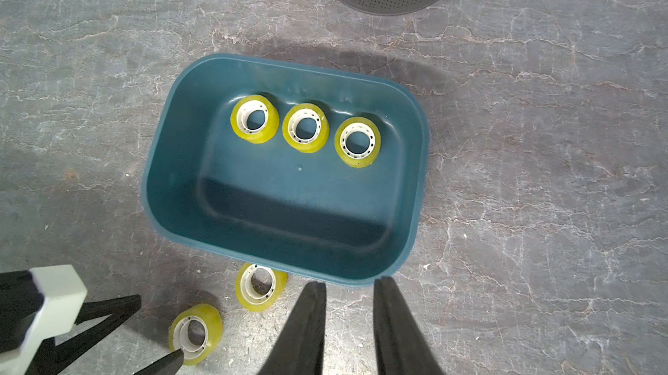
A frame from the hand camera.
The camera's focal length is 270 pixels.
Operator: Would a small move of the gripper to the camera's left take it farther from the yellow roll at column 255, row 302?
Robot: No.
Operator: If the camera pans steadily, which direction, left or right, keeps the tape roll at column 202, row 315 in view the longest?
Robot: Left.
